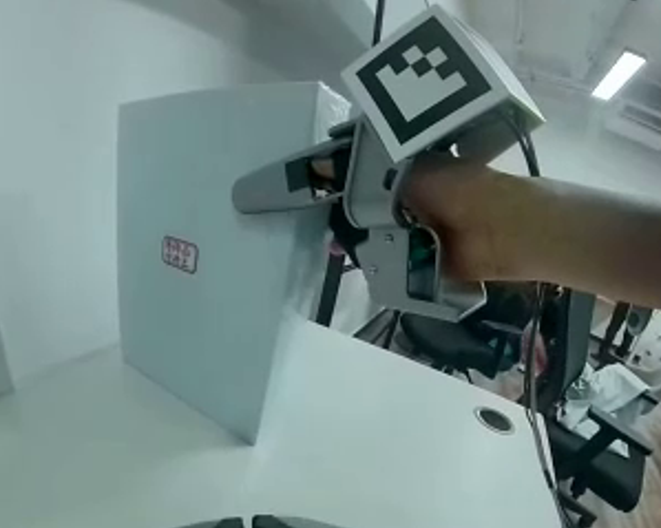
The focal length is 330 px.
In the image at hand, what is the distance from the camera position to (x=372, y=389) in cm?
46.6

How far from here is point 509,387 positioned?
2.29 m

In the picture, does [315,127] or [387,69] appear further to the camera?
[315,127]

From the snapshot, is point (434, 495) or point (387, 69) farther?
point (434, 495)

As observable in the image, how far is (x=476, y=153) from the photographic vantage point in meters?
0.22

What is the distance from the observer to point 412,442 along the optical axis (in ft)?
1.21

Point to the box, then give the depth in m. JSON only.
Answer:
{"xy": [213, 279], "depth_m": 0.296}

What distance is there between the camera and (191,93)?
28.6 cm

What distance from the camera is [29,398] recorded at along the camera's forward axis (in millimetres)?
251

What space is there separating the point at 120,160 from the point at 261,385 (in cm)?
29.5

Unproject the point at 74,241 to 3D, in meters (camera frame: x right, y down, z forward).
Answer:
(-0.437, -0.065, 0.486)

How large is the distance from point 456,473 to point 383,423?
10.6 cm

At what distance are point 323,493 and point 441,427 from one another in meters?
0.22

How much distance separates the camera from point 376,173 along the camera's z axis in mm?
188

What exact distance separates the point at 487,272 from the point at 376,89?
11.8 centimetres

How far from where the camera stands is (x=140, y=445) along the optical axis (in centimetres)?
24.8

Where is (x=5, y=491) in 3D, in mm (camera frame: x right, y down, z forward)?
(-262, 174, 144)

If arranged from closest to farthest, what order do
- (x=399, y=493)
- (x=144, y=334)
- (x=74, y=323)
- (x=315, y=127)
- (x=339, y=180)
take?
(x=339, y=180)
(x=315, y=127)
(x=399, y=493)
(x=144, y=334)
(x=74, y=323)
